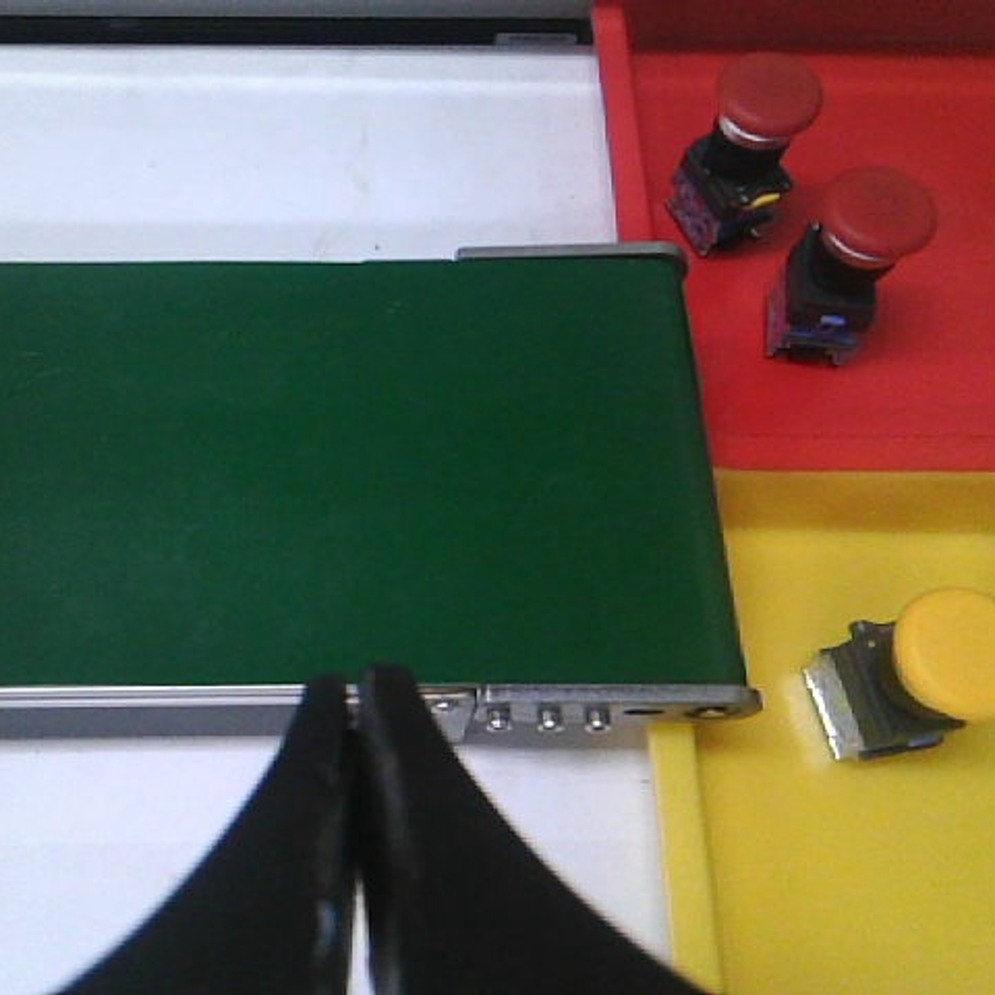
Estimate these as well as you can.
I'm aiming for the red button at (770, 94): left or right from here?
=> right
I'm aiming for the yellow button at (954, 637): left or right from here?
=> right
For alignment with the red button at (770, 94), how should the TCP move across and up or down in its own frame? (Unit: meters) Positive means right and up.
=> 0.146, 0.069
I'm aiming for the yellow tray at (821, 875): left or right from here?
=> right
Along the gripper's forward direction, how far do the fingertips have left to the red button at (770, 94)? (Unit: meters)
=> 0.300
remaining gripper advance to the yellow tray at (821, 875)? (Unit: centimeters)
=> 16.7
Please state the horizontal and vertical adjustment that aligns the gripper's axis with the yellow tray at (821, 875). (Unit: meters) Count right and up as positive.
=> 0.147, -0.166
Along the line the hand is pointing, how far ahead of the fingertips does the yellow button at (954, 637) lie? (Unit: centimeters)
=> 15.6
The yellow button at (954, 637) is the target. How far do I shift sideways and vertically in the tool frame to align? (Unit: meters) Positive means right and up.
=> 0.163, -0.072
